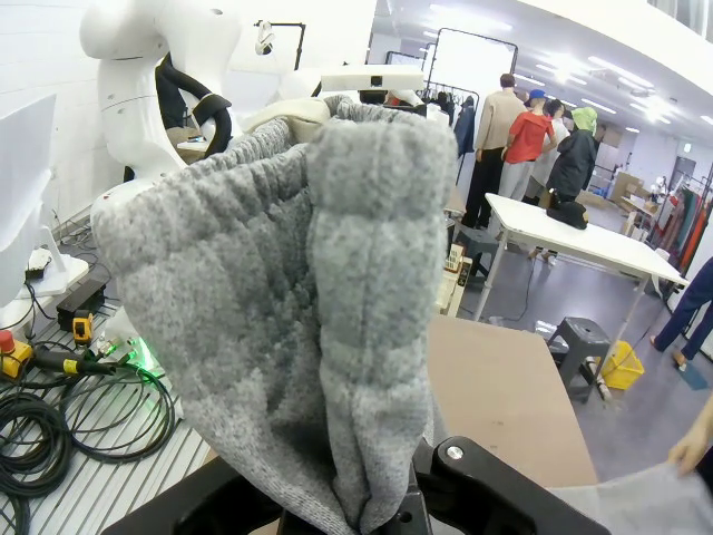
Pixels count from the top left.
What distance separates the surface at (479, 281) from the camera?
Approximately 3.22 m.
How far is it from the surface at (606, 35) over to the surface at (552, 344)?
Approximately 3.20 m.
Ranking the surface at (494, 337) and the surface at (488, 250) by distance from the camera, which comes out farther?
The surface at (488, 250).
Estimate depth: the surface at (683, 191).
Approximately 3.54 m.
I'd like to know the distance between the surface at (683, 191) and the surface at (611, 320).
Approximately 2.14 m.
Kindly provide the distance between the surface at (494, 337) and the surface at (479, 281).
Approximately 2.47 m.
For this image, determine the depth of the surface at (606, 35).
Approximately 2.94 m.
Is the surface at (552, 344) further back in the scene than the surface at (611, 320)? Write 1 for yes and 0 for no.
0
